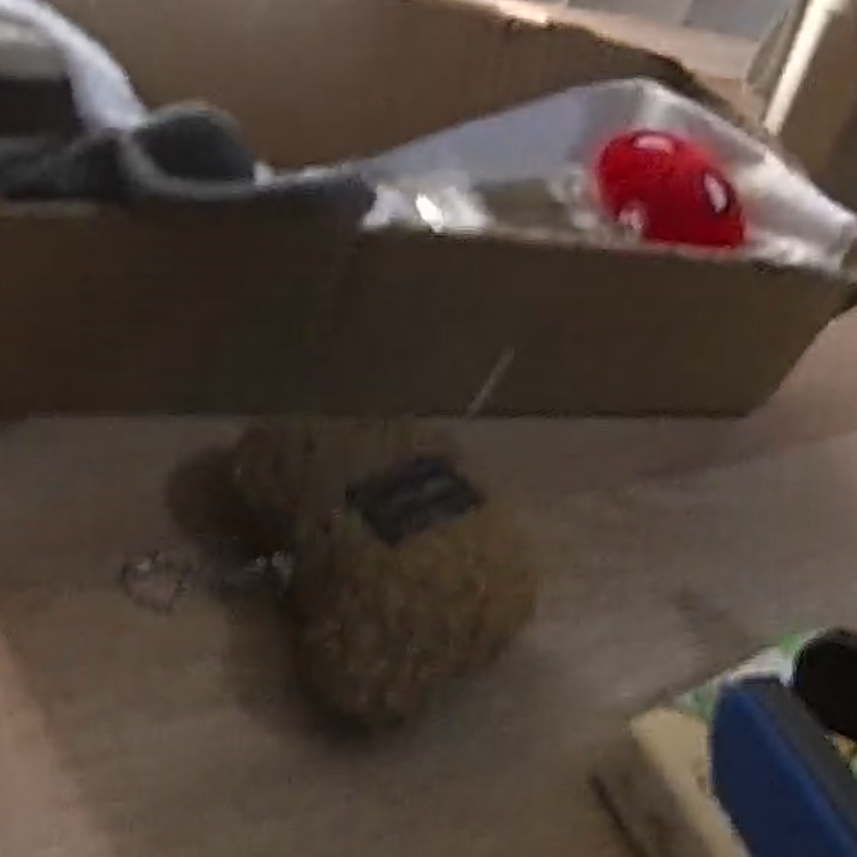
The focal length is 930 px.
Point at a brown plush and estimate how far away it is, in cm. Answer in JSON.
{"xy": [397, 596], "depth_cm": 17.1}
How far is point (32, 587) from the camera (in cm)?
18.4
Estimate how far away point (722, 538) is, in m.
0.242
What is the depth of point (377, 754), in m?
0.177
